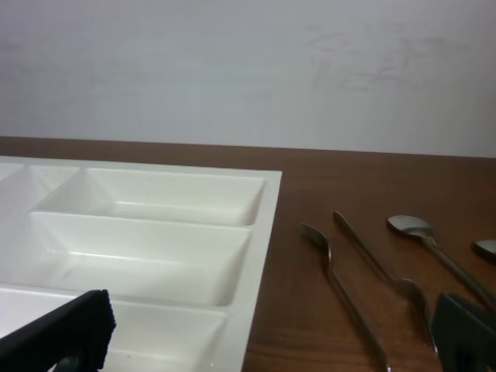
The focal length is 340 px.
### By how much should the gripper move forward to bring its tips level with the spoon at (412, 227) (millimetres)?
274 mm

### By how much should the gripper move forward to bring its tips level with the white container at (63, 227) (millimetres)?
234 mm

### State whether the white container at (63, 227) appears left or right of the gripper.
Left

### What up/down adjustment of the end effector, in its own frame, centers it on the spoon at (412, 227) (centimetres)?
Down 14.3 cm

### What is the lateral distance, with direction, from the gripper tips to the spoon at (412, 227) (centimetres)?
Right 17.1 cm

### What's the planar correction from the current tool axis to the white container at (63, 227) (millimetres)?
Left 223 mm, then down 120 mm

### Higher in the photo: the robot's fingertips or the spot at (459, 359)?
The robot's fingertips

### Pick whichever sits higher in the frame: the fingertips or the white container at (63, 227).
The white container at (63, 227)

